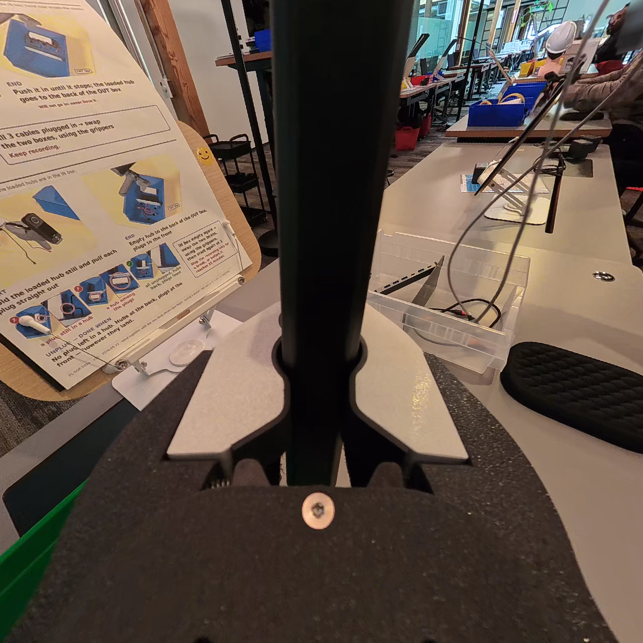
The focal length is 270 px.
Give me the depth of point (513,434). Give it in meters.
0.351
For this image, determine the depth of point (530,350). Give it in meters.
0.423
How much is the distance from point (229,467) to point (362,217) in meters?
0.064
What depth would a depth sensor at the camera report for point (362,217) in meters?
0.056
quick check: point (598,244) or point (262,48) closer to cam?
point (598,244)
